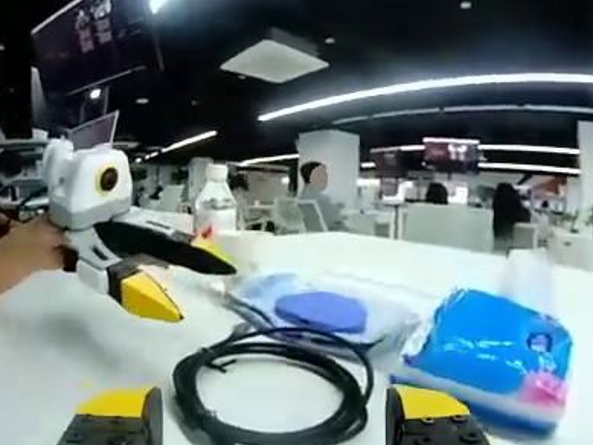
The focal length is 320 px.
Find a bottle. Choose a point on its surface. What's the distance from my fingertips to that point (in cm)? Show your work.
Where the fingertips would meet: at (293, 379), depth ≈ 12.8 cm
Bottle: at (215, 208), depth ≈ 45.9 cm
Ahead = object depth − fingertip depth = 45.9 − 12.8 = 33.1 cm
Right of the fingertips ≈ -8.5 cm
Down from the fingertips ≈ -11.1 cm
Total distance = √(ahead² + right² + down²) = √(33.1² + (-8.5)² + (-11.1)²) = 35.9 cm
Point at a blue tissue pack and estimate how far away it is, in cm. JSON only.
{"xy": [487, 349], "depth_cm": 16.5}
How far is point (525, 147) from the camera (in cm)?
391.7
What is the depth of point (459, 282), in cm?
51.7
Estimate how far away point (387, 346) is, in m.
0.256
